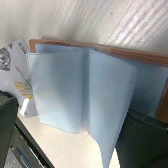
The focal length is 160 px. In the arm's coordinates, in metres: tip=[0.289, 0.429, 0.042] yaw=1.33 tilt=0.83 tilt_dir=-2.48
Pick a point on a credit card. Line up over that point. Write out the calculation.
Credit card: pixel (8, 64)
Going straight down, the gripper lands at: (61, 100)
Offset right in the picture: about -0.044 m
Offset up in the picture: about 0.033 m
Picture right, in the arm's axes = (cos(yaw), sin(yaw)) = (cos(1.33), sin(1.33)) = (0.238, 0.971)
Picture up, in the arm's axes = (-sin(yaw), cos(yaw)) = (-0.971, 0.238)
Move = offset right * picture right + offset up * picture up = -0.044 * (0.238, 0.971) + 0.033 * (-0.971, 0.238) = (-0.043, -0.035) m
Target = tip + move = (0.289, 0.429) + (-0.043, -0.035) = (0.246, 0.394) m
Distance to move = sqrt((-0.043)^2 + (-0.035)^2) = 0.055 m
Lined up to begin with (within 0.02 m)? 0.055 >= 0.02, so no
